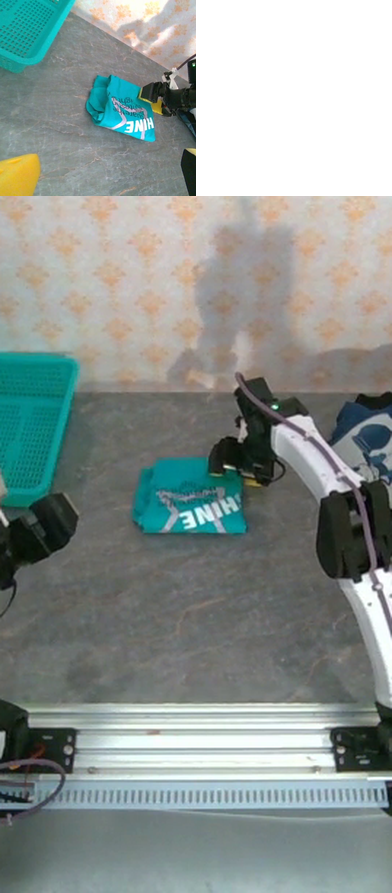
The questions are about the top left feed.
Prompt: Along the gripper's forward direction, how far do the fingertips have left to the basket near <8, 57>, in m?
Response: 0.20 meters

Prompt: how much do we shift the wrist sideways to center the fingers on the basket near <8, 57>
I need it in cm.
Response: left: 17 centimeters

